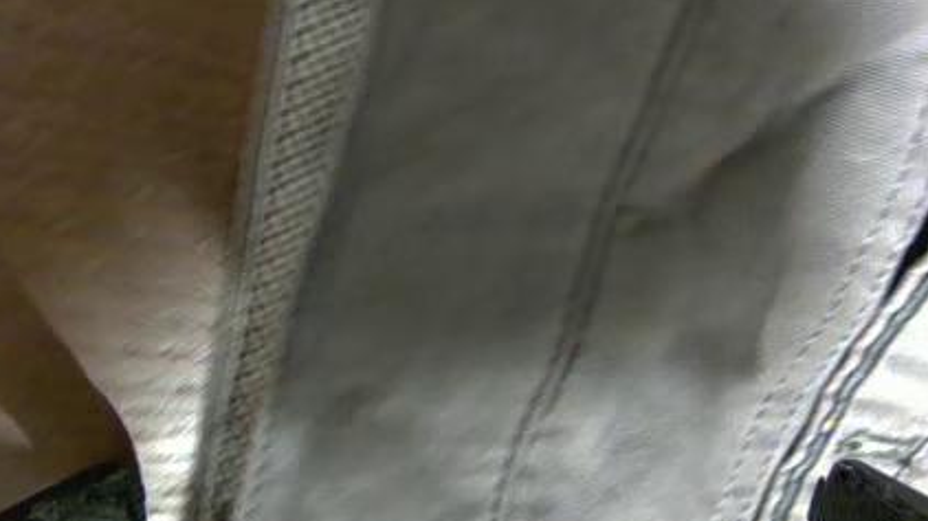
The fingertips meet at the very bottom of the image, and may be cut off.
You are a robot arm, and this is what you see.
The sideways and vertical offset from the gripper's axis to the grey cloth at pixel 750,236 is 4.4 centimeters to the right and 2.4 centimeters up.
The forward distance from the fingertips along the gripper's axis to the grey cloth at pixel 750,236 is 3.2 centimeters.
